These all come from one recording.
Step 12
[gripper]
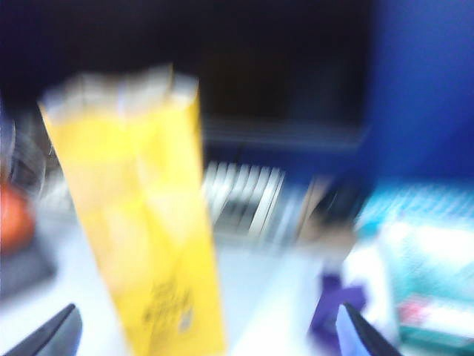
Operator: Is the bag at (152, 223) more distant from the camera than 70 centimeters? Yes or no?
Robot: no
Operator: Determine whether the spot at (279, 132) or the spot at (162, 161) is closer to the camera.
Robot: spot at (162, 161)
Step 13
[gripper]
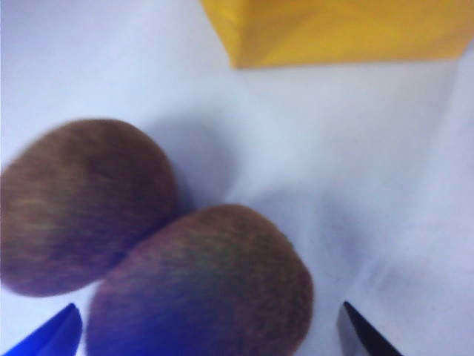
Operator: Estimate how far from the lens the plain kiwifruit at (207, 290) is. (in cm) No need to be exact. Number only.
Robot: 9
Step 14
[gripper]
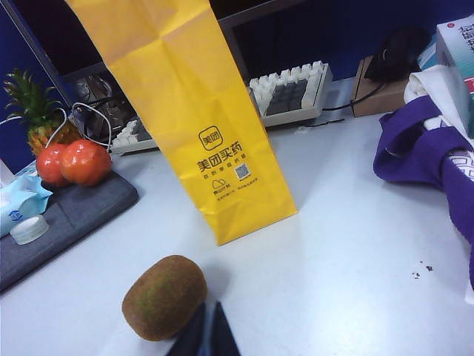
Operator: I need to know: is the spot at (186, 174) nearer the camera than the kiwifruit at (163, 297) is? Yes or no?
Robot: no
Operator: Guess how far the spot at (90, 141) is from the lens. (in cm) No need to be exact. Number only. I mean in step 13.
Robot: 11
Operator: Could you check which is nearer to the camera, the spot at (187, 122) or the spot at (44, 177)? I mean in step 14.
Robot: spot at (187, 122)
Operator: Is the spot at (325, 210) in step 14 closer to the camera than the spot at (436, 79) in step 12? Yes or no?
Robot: yes
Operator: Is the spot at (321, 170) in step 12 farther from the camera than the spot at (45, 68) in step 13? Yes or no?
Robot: yes
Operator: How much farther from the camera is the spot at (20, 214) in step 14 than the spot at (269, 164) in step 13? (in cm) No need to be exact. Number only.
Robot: 39
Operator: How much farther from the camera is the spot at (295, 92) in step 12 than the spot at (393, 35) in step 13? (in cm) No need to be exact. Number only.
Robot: 35
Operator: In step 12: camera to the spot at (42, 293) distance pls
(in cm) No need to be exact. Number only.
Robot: 46
